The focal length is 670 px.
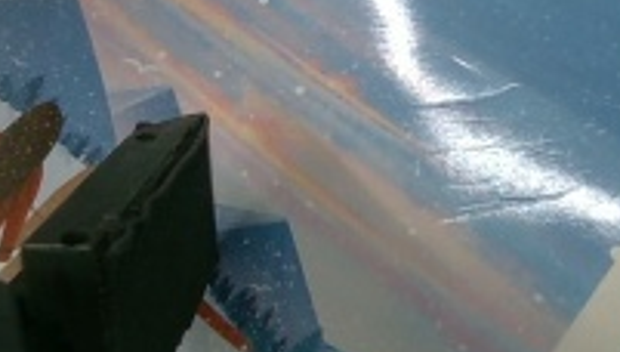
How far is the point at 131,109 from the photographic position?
0.366 feet

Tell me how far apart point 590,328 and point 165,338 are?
5.1 centimetres

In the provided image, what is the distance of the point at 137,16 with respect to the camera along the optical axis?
122mm

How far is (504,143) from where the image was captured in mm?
91

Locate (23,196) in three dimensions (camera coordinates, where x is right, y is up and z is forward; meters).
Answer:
(-0.044, -0.003, 0.109)

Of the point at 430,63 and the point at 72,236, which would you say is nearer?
the point at 72,236

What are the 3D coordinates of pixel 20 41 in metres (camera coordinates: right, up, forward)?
(-0.053, 0.025, 0.127)

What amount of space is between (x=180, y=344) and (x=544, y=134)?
0.057 m

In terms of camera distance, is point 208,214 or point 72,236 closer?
point 72,236

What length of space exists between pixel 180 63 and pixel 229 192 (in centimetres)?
2.7

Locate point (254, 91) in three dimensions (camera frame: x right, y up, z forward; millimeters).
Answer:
(-8, 14, 106)

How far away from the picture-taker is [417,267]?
0.089 metres

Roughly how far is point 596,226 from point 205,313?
54mm

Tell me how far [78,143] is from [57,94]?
0.041 ft

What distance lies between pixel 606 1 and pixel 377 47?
0.116 feet

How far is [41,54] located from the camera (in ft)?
0.407

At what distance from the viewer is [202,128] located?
9.2 centimetres

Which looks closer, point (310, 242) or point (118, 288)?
point (118, 288)

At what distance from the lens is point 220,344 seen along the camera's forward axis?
0.307 ft

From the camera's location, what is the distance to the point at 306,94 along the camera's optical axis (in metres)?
0.103

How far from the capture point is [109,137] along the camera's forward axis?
0.110 meters
